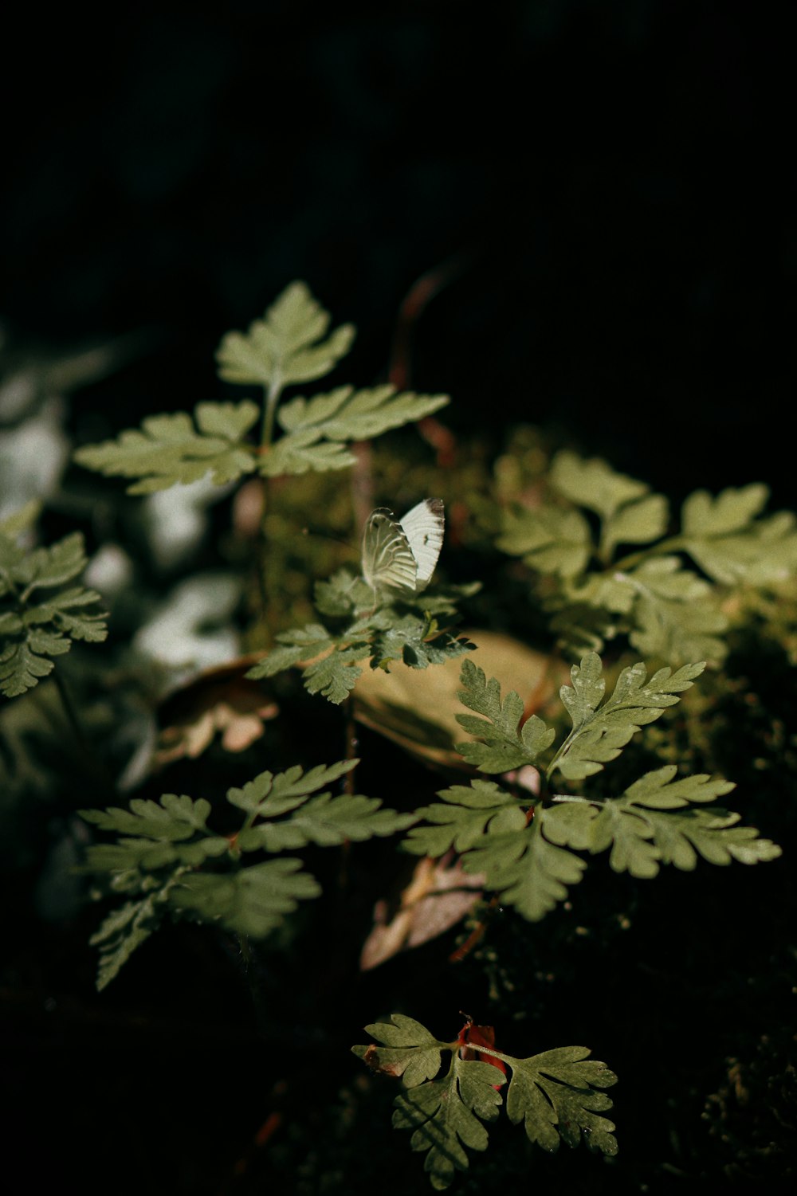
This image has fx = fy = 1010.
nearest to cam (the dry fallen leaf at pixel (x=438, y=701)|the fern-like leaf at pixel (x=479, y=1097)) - The fern-like leaf
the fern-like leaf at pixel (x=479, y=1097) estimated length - 0.053 meters
